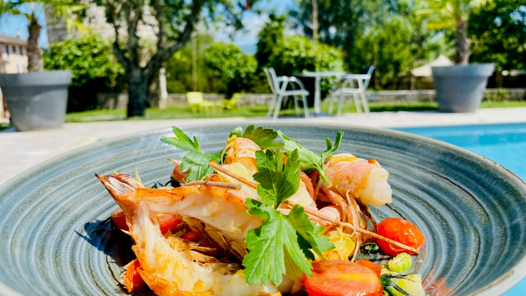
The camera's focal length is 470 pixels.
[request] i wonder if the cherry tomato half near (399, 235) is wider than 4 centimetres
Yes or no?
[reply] no
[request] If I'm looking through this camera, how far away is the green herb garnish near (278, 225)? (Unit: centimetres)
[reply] 20.9 centimetres
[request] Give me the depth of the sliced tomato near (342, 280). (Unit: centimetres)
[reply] 21.9 centimetres
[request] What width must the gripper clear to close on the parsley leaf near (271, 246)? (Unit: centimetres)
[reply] 3.5 centimetres
